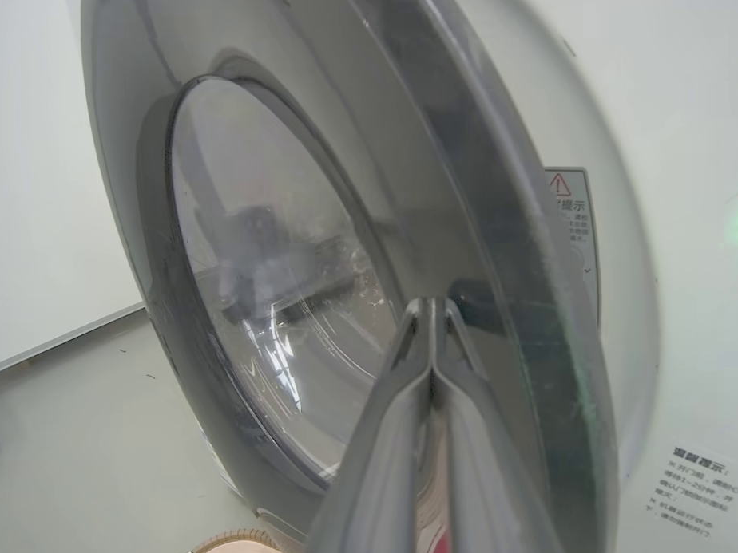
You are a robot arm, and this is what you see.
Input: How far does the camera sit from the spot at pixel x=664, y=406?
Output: Close to 15.5cm.
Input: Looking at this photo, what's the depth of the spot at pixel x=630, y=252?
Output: Looks like 15.2cm.
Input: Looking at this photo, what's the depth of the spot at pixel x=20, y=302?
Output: That's 89.9cm.
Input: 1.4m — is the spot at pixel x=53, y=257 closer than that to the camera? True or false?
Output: true
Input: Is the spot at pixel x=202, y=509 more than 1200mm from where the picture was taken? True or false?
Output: false
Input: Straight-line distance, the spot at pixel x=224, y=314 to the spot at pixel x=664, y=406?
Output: Around 35.8cm, point to point.
